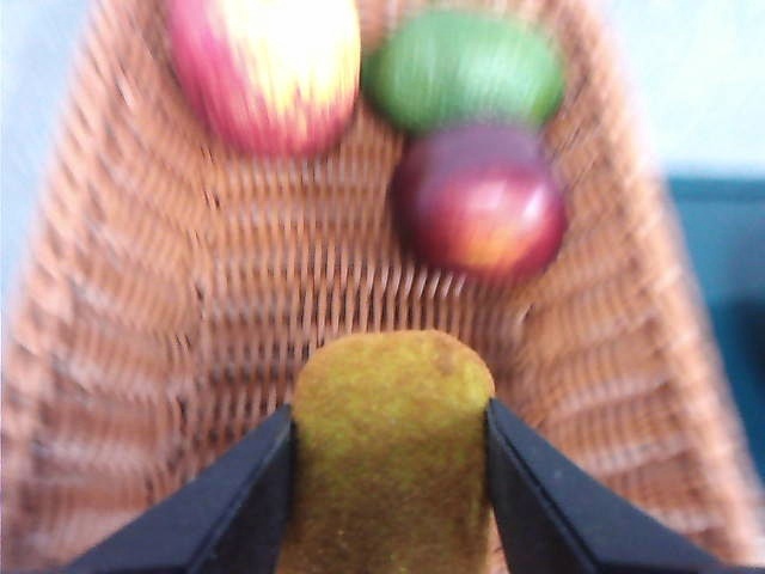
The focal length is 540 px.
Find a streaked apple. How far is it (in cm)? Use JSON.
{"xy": [267, 66], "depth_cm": 18.2}
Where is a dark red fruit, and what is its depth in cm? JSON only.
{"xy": [481, 200], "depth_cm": 17.5}
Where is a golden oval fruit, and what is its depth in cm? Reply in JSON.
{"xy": [392, 449], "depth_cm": 10.2}
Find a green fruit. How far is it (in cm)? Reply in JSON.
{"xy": [465, 66], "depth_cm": 20.1}
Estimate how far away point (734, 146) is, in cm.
28.2
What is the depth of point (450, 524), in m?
0.101
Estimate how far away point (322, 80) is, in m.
0.190
